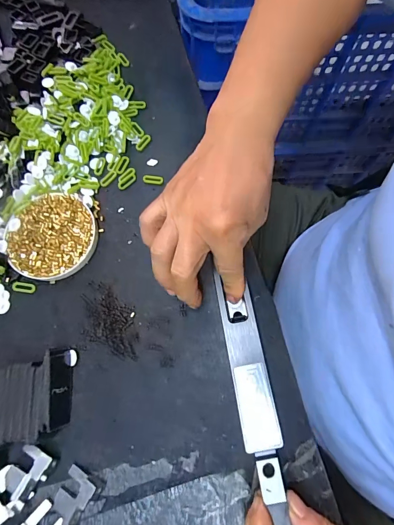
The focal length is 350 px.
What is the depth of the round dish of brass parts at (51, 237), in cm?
29.8
